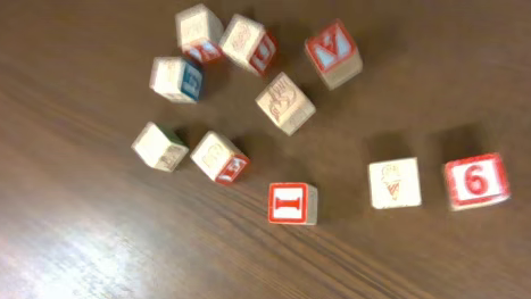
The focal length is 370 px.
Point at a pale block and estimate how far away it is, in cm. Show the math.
Position in the image: (283, 102)
Edge pixels: (268, 87), (303, 122)
Size in pixels = √((303 - 268)² + (122 - 87)²) = 49 px
Real size ≈ 4.0 cm
Depth = focal length · real size / size in pixels = 370 · 4.0 / 49 = 30.2 cm
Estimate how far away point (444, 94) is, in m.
0.268
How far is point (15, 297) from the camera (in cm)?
43.4
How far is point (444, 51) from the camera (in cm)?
27.1
